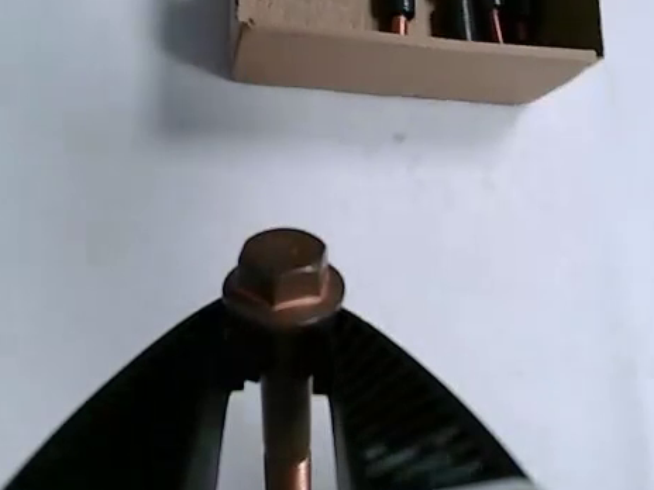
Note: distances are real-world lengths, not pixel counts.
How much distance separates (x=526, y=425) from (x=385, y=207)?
0.455 ft

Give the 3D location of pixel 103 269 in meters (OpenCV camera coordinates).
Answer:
(-0.107, 0.012, 0.304)

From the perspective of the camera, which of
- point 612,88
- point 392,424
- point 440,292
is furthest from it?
point 612,88

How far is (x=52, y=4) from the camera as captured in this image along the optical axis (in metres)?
0.321

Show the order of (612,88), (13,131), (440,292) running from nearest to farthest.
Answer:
(13,131), (440,292), (612,88)

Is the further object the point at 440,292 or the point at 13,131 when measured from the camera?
the point at 440,292

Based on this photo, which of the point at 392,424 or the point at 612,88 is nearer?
the point at 392,424

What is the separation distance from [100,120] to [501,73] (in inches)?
8.17

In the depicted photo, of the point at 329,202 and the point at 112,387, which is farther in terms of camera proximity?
the point at 329,202

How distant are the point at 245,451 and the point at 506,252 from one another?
179mm

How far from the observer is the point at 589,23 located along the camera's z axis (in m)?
0.343

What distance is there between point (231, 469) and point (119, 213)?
0.134m

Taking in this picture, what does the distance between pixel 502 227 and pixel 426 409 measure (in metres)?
0.283

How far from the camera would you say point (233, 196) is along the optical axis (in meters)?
0.328

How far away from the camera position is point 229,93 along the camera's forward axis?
0.338 m

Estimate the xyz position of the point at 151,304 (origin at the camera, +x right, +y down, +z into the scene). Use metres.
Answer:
(-0.085, 0.029, 0.307)

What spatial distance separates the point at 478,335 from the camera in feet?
1.150

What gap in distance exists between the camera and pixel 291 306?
4.59 inches

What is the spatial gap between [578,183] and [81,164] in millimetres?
283

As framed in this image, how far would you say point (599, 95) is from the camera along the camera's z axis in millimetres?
404

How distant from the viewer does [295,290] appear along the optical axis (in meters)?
0.116

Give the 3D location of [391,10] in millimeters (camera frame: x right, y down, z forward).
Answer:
(37, -134, 361)

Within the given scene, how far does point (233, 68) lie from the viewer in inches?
12.94
